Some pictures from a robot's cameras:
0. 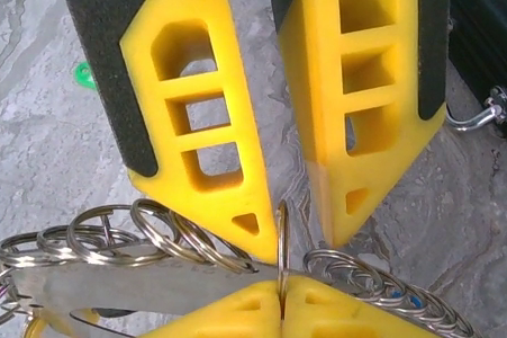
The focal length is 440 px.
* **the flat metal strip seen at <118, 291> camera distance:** 0.115 metres
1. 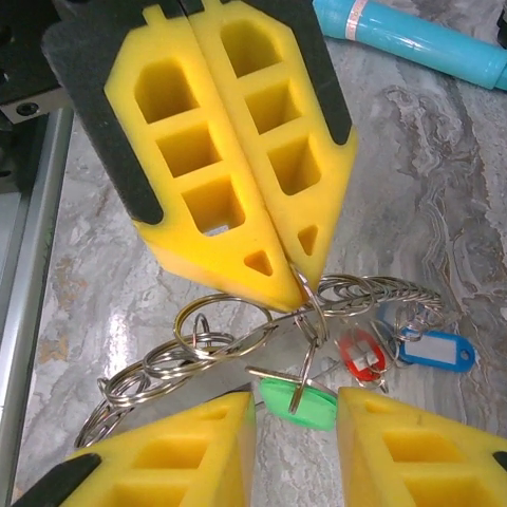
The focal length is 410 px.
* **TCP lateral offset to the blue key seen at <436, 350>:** right by 0.080 metres
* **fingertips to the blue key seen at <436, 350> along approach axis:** 0.117 metres
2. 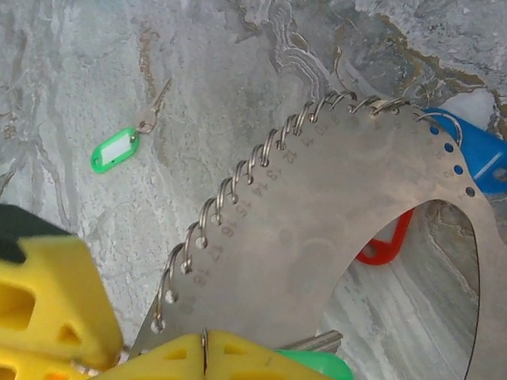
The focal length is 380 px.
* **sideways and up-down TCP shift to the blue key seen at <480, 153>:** right by 0.112 metres, up by 0.029 metres
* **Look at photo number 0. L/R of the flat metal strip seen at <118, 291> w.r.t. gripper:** left
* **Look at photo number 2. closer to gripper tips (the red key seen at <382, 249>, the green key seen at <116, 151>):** the red key
